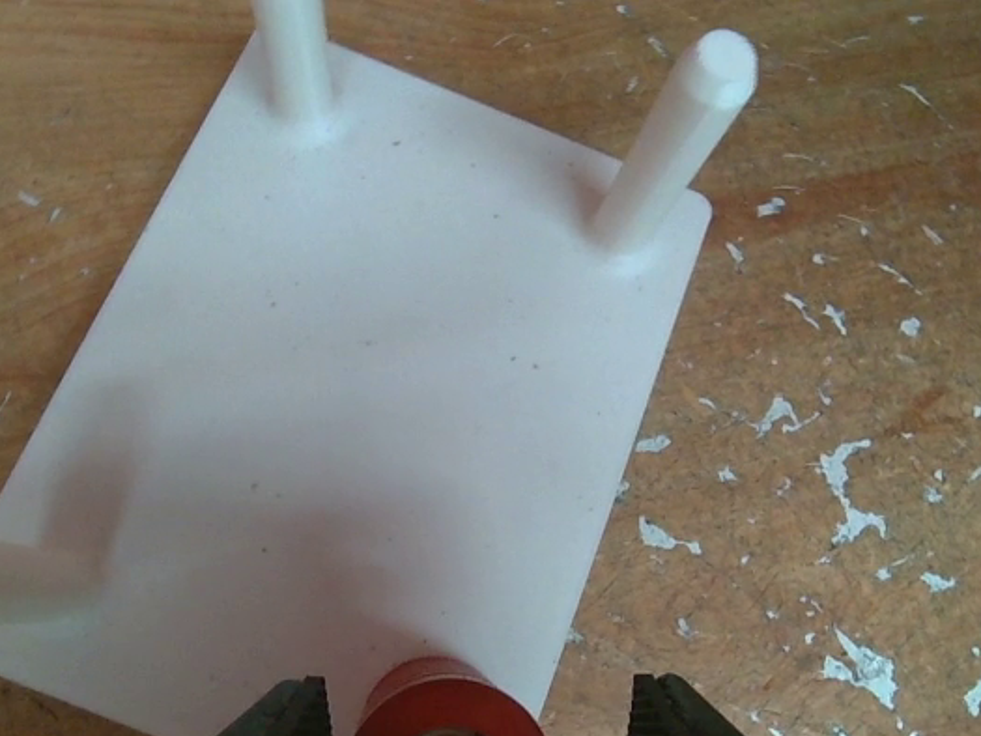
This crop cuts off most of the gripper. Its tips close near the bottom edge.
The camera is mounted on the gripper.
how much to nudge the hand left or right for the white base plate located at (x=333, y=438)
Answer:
left: 0.031 m
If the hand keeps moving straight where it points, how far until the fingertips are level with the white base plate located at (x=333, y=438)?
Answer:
0.072 m
